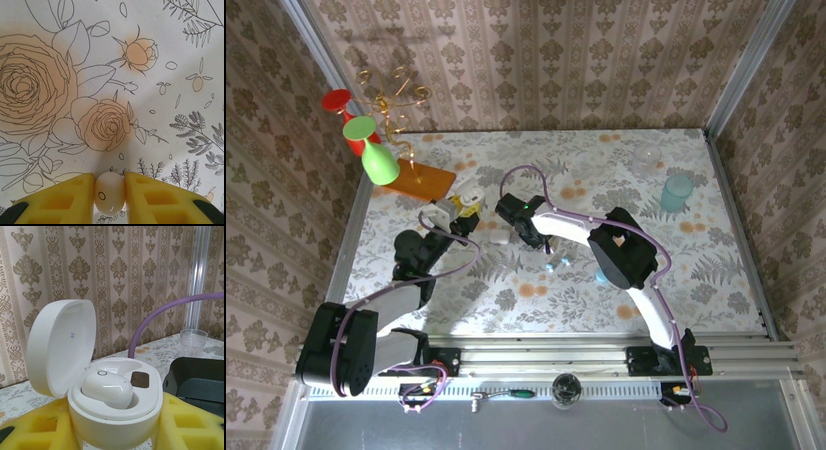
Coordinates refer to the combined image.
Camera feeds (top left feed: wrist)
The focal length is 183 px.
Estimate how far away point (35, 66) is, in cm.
7.0
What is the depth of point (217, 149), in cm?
13.9
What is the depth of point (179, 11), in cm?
9.5
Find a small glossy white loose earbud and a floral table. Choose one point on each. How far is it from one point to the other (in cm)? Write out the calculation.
Small glossy white loose earbud: pixel (109, 193), depth ≈ 8.2 cm
Floral table: pixel (27, 84), depth ≈ 7.1 cm
Gap in the image plane ≈ 5.7 cm
Depth gap = 8.2 - 7.1 = 1.1 cm
Straight-line distance = sqrt(gap in the image plane^2 + depth gap^2) = sqrt(5.7^2 + 1.1^2) = 5.8 cm
